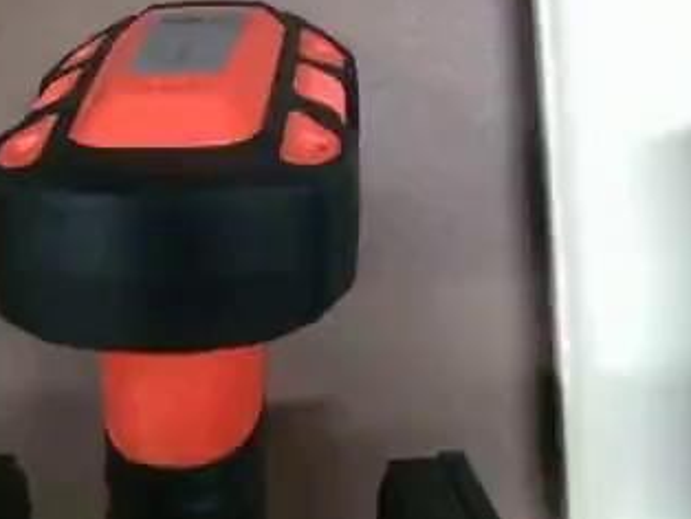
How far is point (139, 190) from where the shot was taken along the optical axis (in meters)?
0.125

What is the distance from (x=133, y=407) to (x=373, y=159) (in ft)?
0.326

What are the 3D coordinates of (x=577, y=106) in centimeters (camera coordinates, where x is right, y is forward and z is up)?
(5.8, 22.1, 3.9)

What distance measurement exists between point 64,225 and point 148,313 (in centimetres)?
1.9

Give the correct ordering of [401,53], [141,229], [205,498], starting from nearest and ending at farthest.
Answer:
[141,229] < [205,498] < [401,53]

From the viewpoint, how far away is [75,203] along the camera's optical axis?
12.5cm

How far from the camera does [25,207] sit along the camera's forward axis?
12.9 cm

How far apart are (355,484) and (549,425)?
53mm

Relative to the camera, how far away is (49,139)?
5.52 inches

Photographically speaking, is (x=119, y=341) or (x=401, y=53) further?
(x=401, y=53)

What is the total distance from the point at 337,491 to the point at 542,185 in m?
0.097

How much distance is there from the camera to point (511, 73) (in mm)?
221

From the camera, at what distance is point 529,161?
8.81 inches

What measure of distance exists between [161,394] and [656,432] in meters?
0.142

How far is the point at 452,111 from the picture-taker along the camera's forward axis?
0.725ft

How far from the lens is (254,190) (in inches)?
5.01

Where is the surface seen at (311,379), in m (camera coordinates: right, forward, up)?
(-0.009, 0.228, -0.032)

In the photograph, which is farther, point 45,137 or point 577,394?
point 577,394

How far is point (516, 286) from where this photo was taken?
22.8 cm

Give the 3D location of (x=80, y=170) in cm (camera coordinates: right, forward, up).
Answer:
(-4.2, 13.0, 1.4)

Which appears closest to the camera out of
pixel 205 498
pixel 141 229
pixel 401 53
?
pixel 141 229

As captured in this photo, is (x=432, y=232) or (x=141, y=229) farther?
(x=432, y=232)

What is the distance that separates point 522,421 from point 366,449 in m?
0.042
